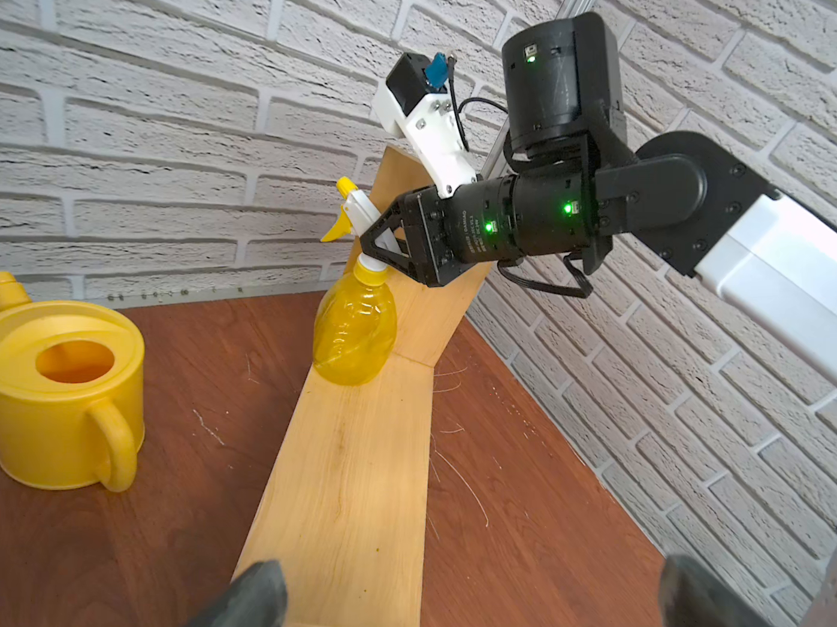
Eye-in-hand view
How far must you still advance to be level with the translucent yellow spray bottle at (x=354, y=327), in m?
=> 0.320 m.
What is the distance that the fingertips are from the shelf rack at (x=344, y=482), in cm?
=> 32.5 cm.
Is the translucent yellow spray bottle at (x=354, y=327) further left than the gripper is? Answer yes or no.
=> Yes.
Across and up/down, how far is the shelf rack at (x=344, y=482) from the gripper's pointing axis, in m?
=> 0.125 m left, 0.197 m down.
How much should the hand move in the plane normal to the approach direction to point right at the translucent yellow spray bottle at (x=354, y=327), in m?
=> 0.125 m left, 0.088 m down.
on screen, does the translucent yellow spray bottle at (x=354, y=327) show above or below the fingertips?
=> Above.
